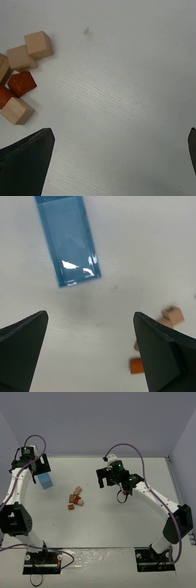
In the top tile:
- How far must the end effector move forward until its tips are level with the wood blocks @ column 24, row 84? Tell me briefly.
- About 16.2 cm, forward only.
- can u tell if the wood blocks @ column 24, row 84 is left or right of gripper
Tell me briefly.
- left
